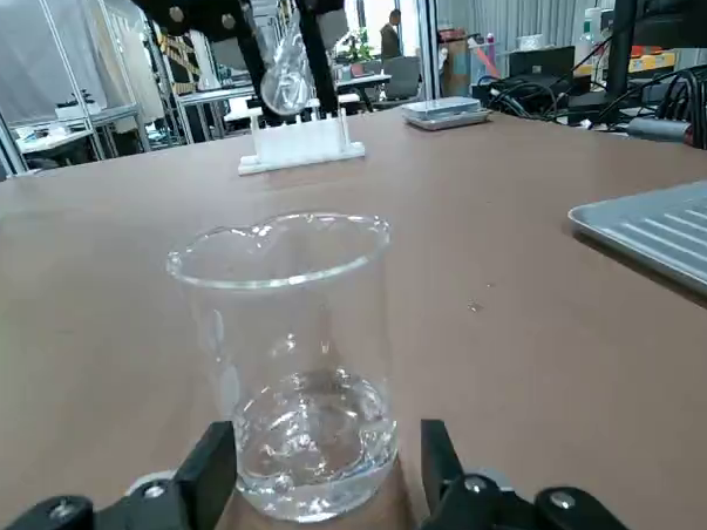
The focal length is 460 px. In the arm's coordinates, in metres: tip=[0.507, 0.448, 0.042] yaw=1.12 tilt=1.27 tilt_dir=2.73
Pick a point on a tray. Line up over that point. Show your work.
Tray: at (674, 229)
Where the gripper would land: (341, 479)
Offset right in the image ≈ 0.250 m
Offset up in the image ≈ 0.208 m
Image right, in the arm's axes = (cos(yaw), sin(yaw)) = (cos(1.12), sin(1.12)) = (0.436, 0.900)
Image up, in the arm's axes = (-sin(yaw), cos(yaw)) = (-0.900, 0.436)
Move = offset right × image right + offset up × image up = 0.250 × (0.436, 0.900) + 0.208 × (-0.900, 0.436) = (-0.078, 0.316) m
New position = tip + move = (0.507, 0.448) + (-0.078, 0.316) = (0.429, 0.764) m
Distance to move = √((-0.078)² + 0.316²) = 0.325 m
Lined up already (within 0.02 m)? 0.325 ≥ 0.02, so no
